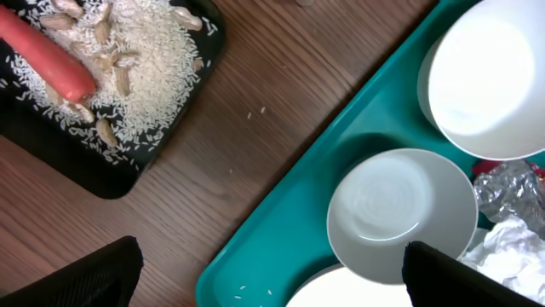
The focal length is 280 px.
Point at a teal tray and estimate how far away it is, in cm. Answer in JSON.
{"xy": [289, 230], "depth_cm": 27.9}
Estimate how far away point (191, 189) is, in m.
0.277
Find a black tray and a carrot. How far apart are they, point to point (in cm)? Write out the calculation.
Black tray: at (85, 166), depth ≈ 26.0 cm
Carrot: at (47, 55), depth ≈ 22.5 cm
Gap across the image ≈ 9.3 cm
Depth gap = 26.0 - 22.5 = 3.5 cm
Straight-line distance = √(gap across the image² + depth gap²) = √(9.3² + 3.5²) = 9.9 cm
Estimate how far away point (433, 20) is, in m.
0.216
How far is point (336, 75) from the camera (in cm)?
24.6
